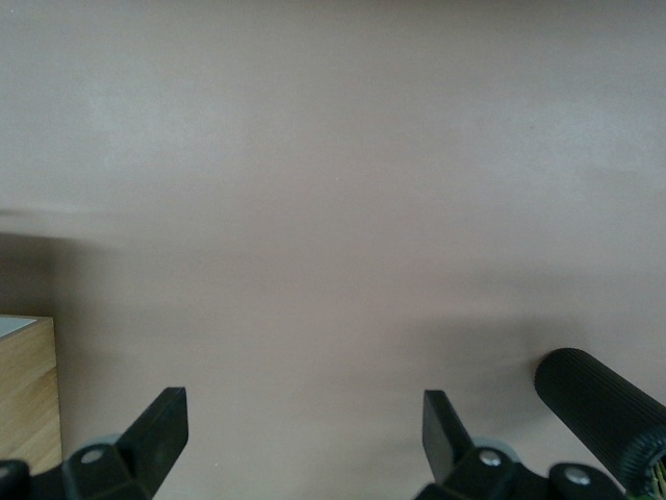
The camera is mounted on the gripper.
What's the distance from my viewpoint to the box seen at (26, 396)? 53.1 centimeters
Find a black ribbed cylinder. Give the pixel, then the depth in cm. (604, 411), 44.7 centimeters
At what distance from the camera does pixel (161, 190) appear? 53.9 centimeters
